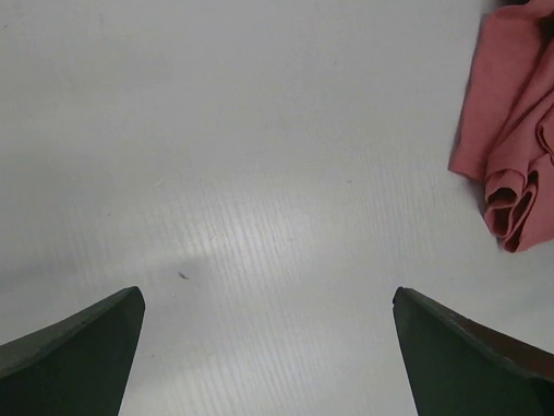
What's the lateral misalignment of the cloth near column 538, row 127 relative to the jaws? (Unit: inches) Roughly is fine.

9 inches right

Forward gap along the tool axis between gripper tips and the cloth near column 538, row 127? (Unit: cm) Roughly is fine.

22 centimeters

